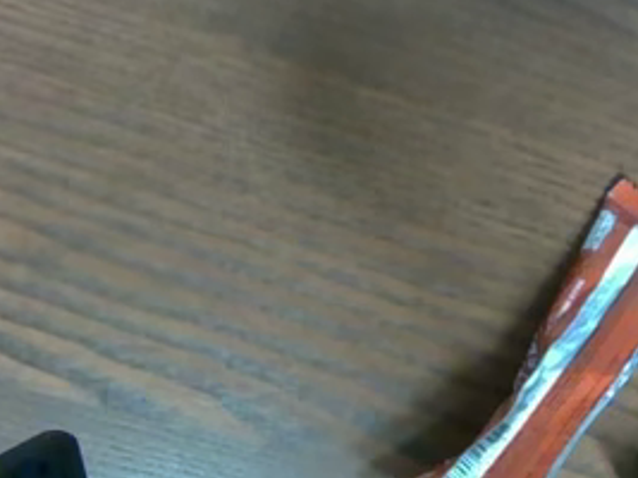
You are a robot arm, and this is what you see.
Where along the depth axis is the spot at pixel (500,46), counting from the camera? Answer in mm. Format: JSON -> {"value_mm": 309}
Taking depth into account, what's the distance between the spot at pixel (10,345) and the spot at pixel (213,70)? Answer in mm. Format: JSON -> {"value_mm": 122}
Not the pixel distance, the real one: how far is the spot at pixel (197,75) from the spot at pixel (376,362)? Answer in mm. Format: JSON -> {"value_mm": 129}
